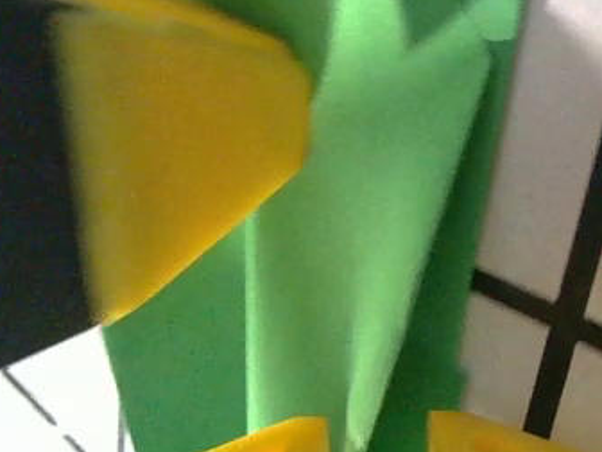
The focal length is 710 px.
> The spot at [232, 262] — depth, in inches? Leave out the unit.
5.3
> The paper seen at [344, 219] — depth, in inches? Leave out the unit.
4.3
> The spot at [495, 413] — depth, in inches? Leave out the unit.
4.0
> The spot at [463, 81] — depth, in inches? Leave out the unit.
3.6
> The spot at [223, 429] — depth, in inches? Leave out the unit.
5.8
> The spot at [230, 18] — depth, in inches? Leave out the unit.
4.4
